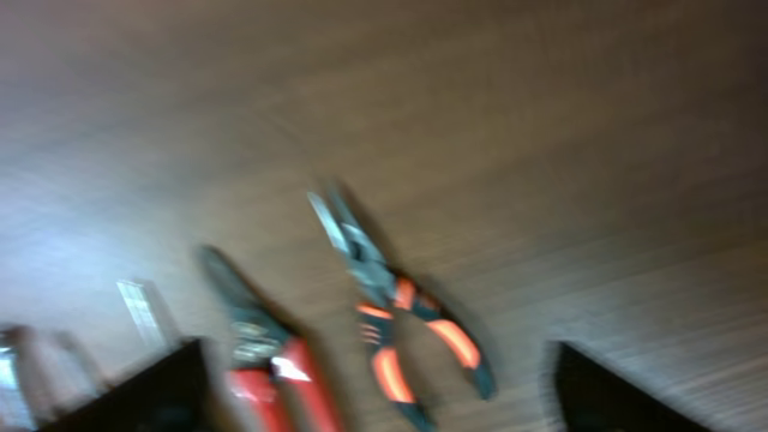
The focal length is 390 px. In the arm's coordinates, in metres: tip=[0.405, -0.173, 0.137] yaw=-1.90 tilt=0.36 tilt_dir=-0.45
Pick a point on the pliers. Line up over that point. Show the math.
Pliers: at (390, 289)
Spot straight below the gripper: (371, 257)
Gap right in the picture ≈ 0.012 m
Gap up in the picture ≈ -0.019 m
Picture right, in the arm's axes = (cos(yaw), sin(yaw)) = (cos(-1.90), sin(-1.90)) = (-0.323, -0.946)
Picture up, in the arm's axes = (-sin(yaw), cos(yaw)) = (0.946, -0.323)
Move = gap right * picture right + gap up * picture up = 0.012 * (-0.323, -0.946) + (-0.019) * (0.946, -0.323) = (-0.022, -0.005) m
Goal = tip + move = (0.405, -0.173) + (-0.022, -0.005) = (0.383, -0.178) m
Distance to move = sqrt((-0.022)^2 + (-0.005)^2) = 0.023 m
Lined up before moving (within 0.02 m)? 0.023 >= 0.02, so no
